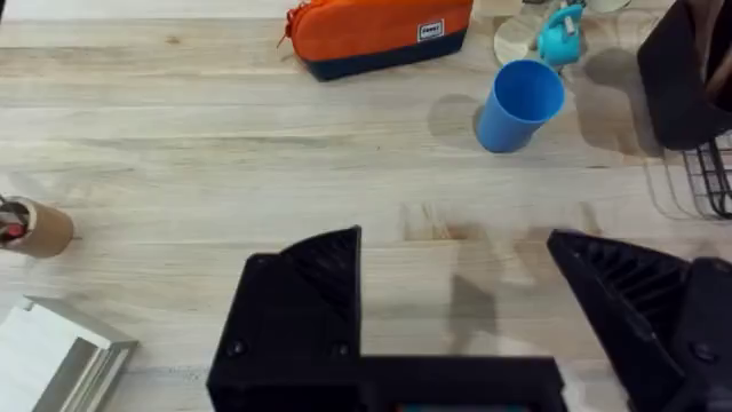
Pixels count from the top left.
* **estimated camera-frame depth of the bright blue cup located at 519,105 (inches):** 19.9
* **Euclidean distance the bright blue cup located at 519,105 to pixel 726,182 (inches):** 10.7
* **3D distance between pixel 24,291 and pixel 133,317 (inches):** 5.3
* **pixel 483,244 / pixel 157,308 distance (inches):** 15.2
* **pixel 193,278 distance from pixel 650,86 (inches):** 23.3
